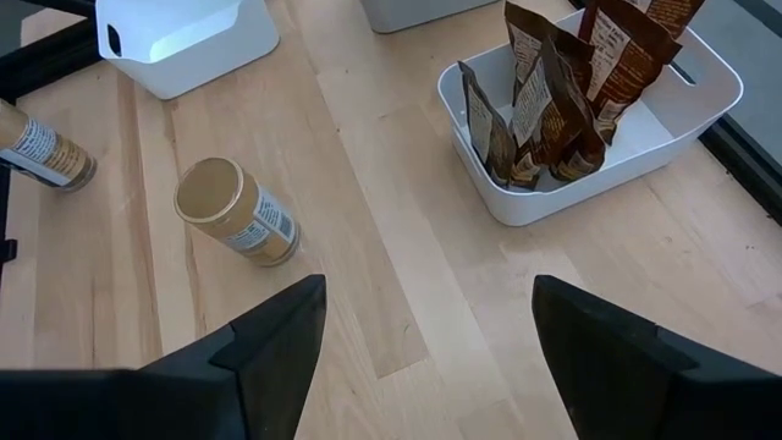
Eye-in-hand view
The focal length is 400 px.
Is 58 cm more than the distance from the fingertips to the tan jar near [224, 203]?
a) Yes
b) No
a
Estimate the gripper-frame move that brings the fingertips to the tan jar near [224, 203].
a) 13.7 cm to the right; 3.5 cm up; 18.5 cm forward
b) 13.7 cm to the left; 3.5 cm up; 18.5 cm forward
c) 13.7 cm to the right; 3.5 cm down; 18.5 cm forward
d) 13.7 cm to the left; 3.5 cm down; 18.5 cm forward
d
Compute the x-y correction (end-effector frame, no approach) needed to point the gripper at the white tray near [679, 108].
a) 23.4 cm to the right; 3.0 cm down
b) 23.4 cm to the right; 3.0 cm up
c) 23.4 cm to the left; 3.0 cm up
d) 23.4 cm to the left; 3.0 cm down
b
